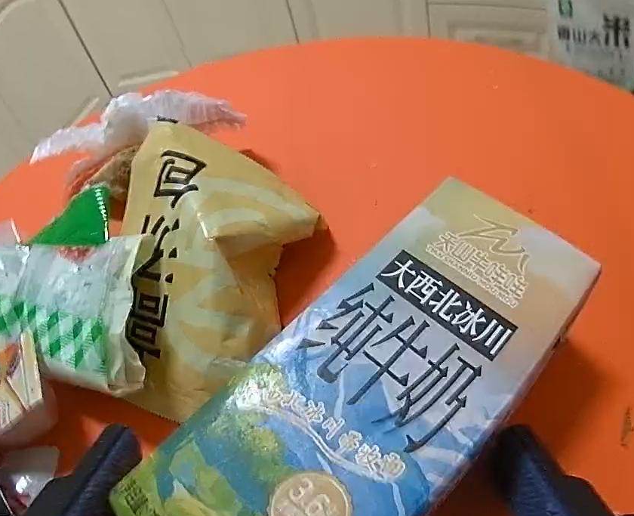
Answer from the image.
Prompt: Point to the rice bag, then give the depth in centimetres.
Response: column 601, row 23, 95.8 centimeters

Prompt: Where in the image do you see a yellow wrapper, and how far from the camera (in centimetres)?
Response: column 202, row 262, 13.9 centimeters

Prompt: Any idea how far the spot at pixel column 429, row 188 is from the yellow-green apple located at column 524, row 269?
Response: yellow-green apple not visible

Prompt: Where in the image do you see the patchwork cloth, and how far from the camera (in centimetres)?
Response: patchwork cloth not found

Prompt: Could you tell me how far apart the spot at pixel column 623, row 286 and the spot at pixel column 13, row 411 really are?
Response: around 21.4 centimeters

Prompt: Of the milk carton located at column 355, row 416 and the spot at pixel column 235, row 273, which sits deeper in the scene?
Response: the spot at pixel column 235, row 273

